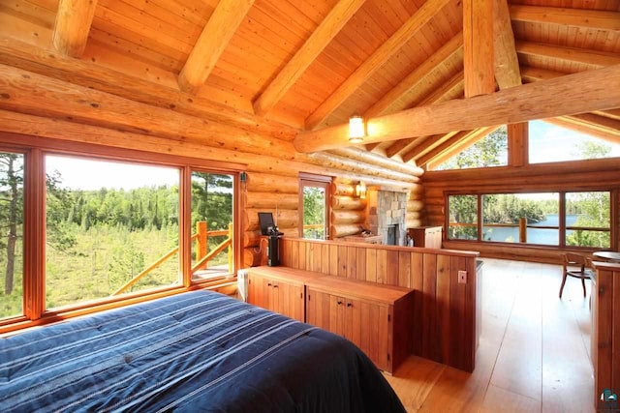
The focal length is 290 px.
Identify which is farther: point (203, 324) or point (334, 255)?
point (334, 255)

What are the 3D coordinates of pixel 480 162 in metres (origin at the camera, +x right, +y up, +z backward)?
(4.88, 1.24, -8.38)

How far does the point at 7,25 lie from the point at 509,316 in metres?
5.98

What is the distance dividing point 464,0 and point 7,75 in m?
4.29

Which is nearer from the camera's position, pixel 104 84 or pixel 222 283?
pixel 104 84

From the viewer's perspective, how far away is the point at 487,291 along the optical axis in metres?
5.06

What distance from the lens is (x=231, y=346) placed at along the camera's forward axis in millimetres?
1578

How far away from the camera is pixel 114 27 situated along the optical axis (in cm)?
265

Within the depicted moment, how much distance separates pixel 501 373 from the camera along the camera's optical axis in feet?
8.80

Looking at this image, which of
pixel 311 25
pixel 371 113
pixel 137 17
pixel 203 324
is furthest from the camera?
pixel 371 113

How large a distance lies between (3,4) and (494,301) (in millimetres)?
6409

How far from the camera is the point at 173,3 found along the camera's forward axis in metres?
2.66

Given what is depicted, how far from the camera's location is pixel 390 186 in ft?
24.5

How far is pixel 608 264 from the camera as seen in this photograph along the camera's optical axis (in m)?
2.09

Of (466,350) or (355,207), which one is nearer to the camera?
(466,350)

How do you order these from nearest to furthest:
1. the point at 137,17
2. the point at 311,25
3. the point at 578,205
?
the point at 137,17 → the point at 311,25 → the point at 578,205

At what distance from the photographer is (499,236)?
8312 mm

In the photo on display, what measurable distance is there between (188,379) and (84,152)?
2.39 metres

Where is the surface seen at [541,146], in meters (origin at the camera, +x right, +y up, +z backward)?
(5.90, 1.53, -7.50)

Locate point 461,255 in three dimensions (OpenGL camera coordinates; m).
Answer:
(1.41, -0.46, -2.73)

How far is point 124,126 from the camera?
2.87m

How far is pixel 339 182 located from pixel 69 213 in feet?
13.8

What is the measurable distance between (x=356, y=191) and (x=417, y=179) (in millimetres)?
3799
